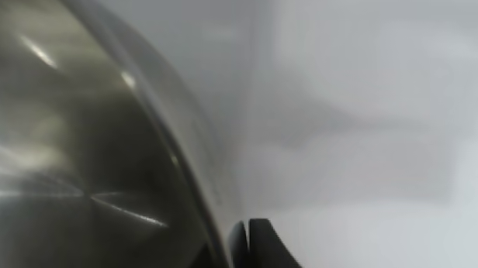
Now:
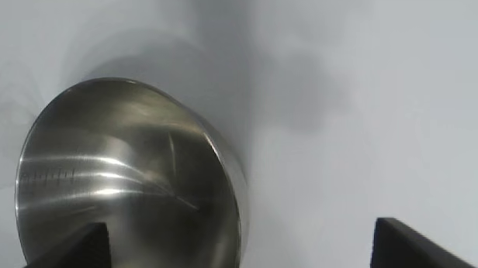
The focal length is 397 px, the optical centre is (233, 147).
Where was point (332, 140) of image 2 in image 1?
[459, 86]
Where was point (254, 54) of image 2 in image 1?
out of view
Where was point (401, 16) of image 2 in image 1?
out of view
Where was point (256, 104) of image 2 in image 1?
[301, 14]
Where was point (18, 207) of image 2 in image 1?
out of view
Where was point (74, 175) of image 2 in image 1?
out of view
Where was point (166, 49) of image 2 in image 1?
out of view
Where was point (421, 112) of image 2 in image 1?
out of view
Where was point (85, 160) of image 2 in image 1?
out of view
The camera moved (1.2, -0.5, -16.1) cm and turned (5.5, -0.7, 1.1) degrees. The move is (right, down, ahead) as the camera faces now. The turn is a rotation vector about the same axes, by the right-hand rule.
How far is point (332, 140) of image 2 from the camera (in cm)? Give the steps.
Same point in image 1: (459, 86)
Lens distortion: small
Without the rotation = (459, 86) rotated by (-5.5, 0.7, -1.1) degrees = (462, 120)
Shift in x = 462 - 332 = 130 px
Pixels from centre = 462 - 233 = 229 px
Depth = (focal length * move right - pixels from centre * move ahead) / shift = (397 * 1.2 - 229 * (-16.1)) / 130 = (476.4 - (-3686.9)) / 130 = 4163.3 / 130 = 32.0 cm
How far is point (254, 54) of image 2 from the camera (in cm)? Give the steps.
Same point in image 1: out of view, so can't triangulate
Depth ~ 34.5 cm
